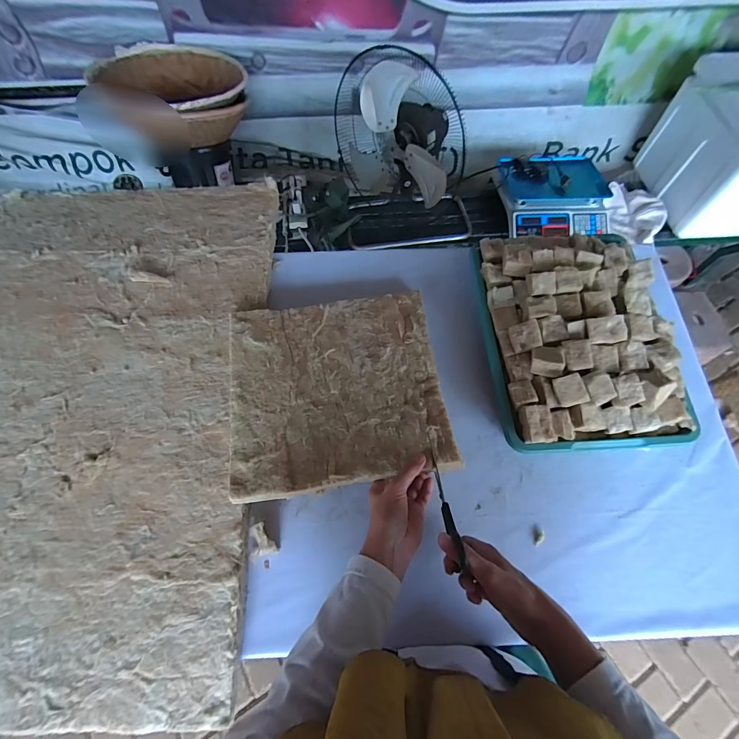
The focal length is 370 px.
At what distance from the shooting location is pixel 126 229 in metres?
0.66

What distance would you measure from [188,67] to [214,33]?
13.3 centimetres

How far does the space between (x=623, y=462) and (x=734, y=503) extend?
5.90 inches

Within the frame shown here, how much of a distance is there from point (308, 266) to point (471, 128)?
1039 millimetres

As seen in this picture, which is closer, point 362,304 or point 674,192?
point 362,304

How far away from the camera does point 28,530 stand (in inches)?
18.16

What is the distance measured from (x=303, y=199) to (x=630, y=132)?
125.5 cm

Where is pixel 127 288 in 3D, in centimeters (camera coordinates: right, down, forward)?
(-39.5, -13.2, 60.0)

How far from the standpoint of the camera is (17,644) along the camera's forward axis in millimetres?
410

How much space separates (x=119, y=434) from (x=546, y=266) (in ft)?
2.14

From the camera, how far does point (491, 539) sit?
0.49 m

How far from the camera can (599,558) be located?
483mm

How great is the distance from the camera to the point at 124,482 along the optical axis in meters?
0.48

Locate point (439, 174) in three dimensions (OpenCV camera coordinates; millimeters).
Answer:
(186, -517, 972)

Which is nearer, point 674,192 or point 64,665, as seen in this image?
point 64,665

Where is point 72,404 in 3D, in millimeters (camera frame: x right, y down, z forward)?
(-426, 50, 526)

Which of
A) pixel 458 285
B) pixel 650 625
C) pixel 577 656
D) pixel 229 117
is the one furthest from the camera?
pixel 229 117

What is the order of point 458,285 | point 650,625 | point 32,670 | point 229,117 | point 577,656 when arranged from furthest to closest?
point 229,117 → point 458,285 → point 650,625 → point 32,670 → point 577,656

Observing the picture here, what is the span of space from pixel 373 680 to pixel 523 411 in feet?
1.15

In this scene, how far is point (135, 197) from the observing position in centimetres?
69.7

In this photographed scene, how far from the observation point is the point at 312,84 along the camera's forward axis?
125.1 cm

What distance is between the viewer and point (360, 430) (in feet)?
1.59

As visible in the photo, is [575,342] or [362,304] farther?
[362,304]
